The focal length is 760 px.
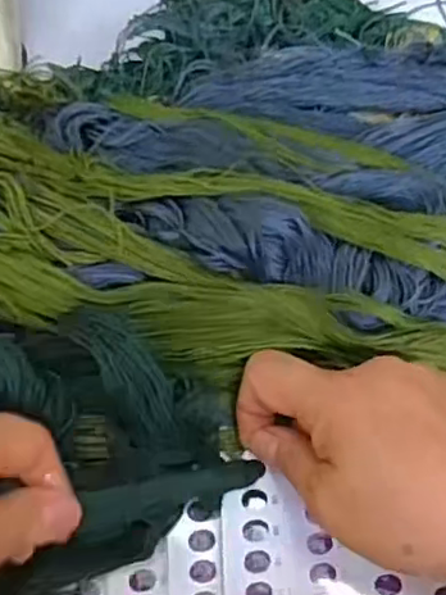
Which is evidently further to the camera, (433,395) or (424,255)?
(424,255)

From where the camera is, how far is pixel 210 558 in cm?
34.7

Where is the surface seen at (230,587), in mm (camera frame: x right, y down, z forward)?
(3, 128, 335)

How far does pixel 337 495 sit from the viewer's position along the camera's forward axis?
289mm

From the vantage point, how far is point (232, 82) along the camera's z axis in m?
0.408

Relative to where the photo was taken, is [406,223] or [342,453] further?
[406,223]

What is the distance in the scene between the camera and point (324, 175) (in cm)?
36.8

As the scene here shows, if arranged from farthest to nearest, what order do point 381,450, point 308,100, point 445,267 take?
1. point 308,100
2. point 445,267
3. point 381,450

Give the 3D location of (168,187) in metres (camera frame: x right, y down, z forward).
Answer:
(-0.025, -0.051, 0.360)

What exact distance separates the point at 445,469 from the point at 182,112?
0.231 m

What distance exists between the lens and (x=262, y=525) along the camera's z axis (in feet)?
1.128

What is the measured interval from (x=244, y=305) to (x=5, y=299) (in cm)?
10.5

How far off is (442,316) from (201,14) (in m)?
0.237

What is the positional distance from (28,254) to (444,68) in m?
0.237

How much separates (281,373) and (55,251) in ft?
0.373

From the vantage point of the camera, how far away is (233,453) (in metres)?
0.349

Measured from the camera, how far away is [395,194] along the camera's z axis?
0.357 meters

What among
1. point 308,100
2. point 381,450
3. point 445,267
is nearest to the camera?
point 381,450

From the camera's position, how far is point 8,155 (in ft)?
1.268

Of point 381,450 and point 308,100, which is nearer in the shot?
point 381,450

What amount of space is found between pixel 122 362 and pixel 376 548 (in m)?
0.129

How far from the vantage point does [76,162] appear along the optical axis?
38.3 cm

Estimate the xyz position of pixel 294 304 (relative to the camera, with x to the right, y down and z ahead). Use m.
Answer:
(0.033, 0.003, 0.349)
